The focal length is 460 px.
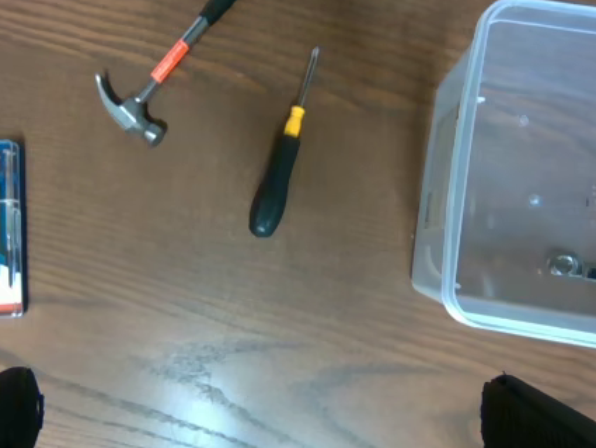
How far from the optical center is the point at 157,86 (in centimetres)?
34.3

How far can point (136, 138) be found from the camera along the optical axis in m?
0.340

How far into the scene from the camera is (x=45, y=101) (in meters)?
0.338

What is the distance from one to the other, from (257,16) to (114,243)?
20.6 centimetres

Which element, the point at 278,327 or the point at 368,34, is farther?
the point at 368,34

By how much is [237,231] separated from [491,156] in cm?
20.0

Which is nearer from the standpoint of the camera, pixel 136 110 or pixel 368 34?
pixel 136 110

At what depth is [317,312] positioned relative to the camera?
1.116ft

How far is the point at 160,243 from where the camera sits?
33.6 cm

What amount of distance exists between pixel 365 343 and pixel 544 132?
8.28 inches

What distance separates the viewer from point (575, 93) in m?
0.364

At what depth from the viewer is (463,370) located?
345 millimetres

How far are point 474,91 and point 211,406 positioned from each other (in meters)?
0.272

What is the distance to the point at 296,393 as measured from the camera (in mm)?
335

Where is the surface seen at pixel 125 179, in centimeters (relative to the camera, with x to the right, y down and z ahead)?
(-13.1, -3.4, 33.7)

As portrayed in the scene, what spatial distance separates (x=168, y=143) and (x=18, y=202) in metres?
0.120

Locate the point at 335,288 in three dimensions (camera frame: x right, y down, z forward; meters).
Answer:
(0.027, 0.048, 0.343)

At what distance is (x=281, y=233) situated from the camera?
0.343m

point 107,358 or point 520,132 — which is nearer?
point 107,358

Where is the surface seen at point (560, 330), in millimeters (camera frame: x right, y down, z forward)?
(141, 58, 255)

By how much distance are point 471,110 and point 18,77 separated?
0.325 meters
